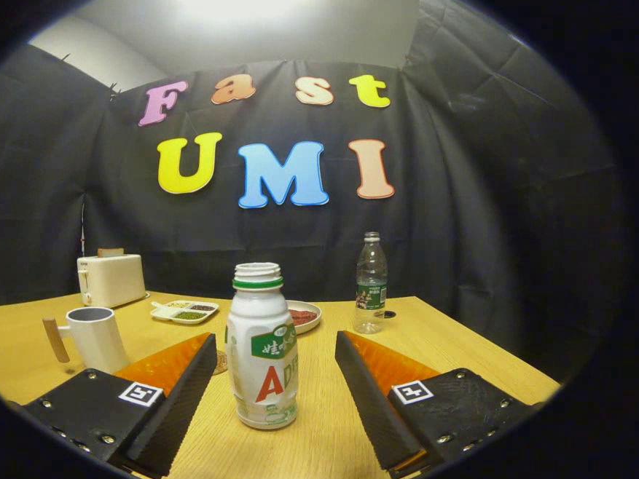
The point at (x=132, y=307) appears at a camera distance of 51.0 centimeters.
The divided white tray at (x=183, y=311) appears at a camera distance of 48.6 centimeters.
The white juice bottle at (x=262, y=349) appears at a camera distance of 14.8 centimeters.
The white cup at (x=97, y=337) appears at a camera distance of 16.6 centimeters.
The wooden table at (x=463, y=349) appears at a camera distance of 29.9 centimeters.
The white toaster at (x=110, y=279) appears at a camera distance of 47.2 centimeters.
